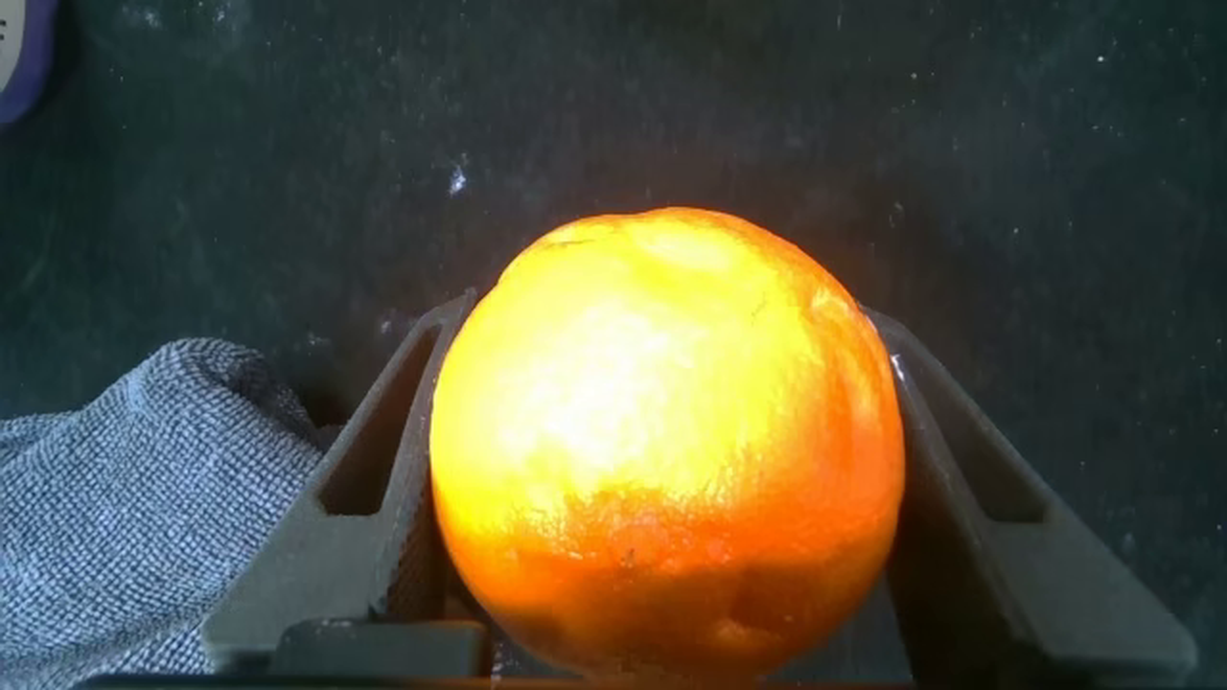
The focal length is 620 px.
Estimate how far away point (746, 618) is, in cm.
7.0
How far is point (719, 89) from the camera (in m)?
0.12
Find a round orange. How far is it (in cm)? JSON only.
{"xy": [666, 430], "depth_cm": 6.7}
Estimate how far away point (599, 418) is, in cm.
6.8
